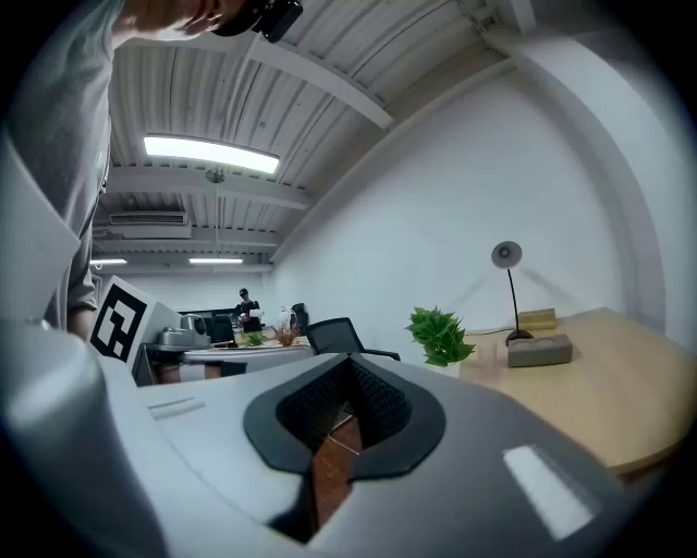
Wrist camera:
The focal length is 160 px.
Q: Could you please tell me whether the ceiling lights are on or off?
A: They are on.
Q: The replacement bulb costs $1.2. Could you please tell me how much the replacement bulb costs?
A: The replacement bulb costs $1.2.
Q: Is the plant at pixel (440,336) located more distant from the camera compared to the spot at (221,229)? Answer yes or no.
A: no
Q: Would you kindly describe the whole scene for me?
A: The view is a wide, fisheye look across a white-walled room with a ribbed ceiling and bright lights, with a grey and black gripper in the foreground. On the right, a light wooden table holds a desk lamp and a grey box, with a leafy green plant near its edge. A person stands close by on the left, and another person can be seen among desks in the background.
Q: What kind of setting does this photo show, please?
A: An indoor office or workshop space
